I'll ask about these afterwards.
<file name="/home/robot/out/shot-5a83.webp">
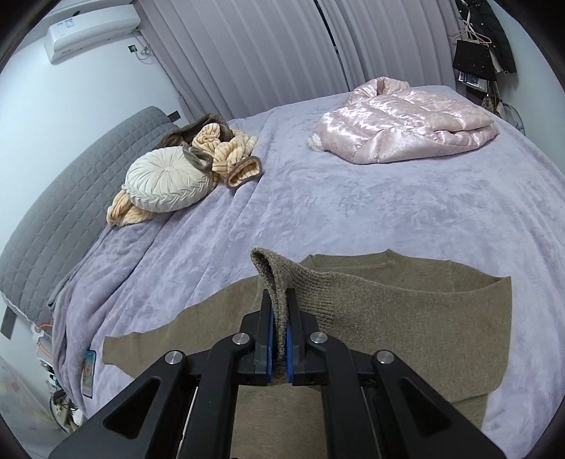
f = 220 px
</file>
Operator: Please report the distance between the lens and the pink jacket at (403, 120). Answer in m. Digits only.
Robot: 0.451
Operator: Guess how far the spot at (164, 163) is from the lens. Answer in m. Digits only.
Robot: 0.713
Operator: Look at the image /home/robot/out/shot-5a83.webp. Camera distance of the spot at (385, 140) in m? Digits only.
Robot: 0.466
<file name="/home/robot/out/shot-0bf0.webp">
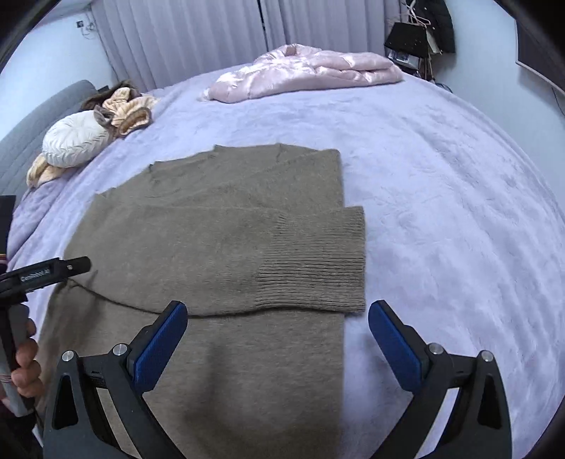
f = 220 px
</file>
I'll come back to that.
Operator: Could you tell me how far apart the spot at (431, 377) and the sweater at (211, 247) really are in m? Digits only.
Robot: 0.180
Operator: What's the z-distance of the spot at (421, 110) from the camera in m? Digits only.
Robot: 0.316
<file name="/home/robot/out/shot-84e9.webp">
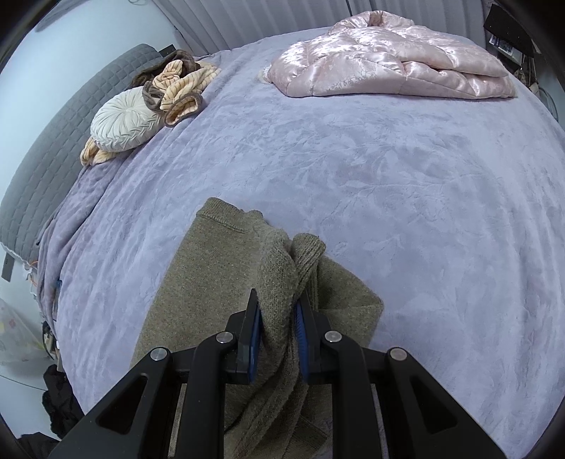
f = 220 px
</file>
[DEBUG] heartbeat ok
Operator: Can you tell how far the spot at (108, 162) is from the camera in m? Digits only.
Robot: 0.650
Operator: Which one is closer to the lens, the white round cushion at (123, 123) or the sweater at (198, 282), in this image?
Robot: sweater
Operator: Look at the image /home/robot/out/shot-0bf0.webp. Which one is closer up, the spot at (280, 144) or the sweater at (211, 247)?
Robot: sweater at (211, 247)
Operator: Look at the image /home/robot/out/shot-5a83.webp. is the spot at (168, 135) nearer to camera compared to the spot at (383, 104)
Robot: No
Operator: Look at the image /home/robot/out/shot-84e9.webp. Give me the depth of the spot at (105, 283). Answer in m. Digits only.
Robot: 0.341
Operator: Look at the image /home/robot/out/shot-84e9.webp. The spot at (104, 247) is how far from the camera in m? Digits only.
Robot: 0.393
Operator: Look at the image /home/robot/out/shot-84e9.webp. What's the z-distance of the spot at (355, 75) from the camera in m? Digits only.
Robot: 0.278
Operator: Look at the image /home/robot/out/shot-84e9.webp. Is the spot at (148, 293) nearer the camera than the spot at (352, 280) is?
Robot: No
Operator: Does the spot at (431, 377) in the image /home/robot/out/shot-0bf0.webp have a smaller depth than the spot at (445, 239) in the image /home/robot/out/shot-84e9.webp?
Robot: Yes
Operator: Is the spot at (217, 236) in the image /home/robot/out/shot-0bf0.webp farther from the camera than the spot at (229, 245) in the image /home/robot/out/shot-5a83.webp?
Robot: No
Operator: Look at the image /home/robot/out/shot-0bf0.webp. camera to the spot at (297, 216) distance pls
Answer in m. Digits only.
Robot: 0.193
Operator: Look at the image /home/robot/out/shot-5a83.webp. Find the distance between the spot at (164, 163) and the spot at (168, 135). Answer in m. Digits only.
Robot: 0.232
